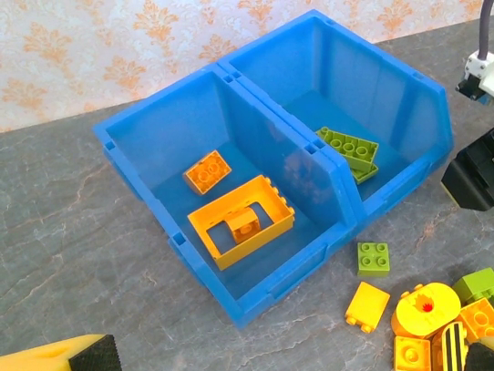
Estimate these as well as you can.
Which way does the square green brick at (475, 286) need to move, left or right, to be horizontally centred in the photo? Left.
Which side of the image would the square green brick at (475, 286) move toward on its way to the blue bin at (256, 105), the left or the right? Left.
Relative to the photo, should the blue bin at (256, 105) be pushed down or up so it arrives at the square green brick at (475, 286)? Down.
